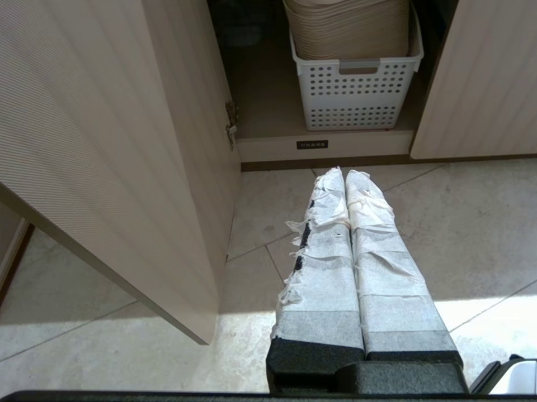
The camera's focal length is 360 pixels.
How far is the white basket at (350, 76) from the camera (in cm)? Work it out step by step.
Real size ≈ 24.6 cm
Endpoints: (300, 87), (419, 63)
Size in pixels = √((419 − 300)² + (87 − 63)²) = 121 px
Distance from the camera = focal length × real size / size in pixels = 360 × 24.6 / 121 = 73.2 cm
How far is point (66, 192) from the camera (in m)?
0.266
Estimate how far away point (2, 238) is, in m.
0.761
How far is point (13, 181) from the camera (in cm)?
22.2
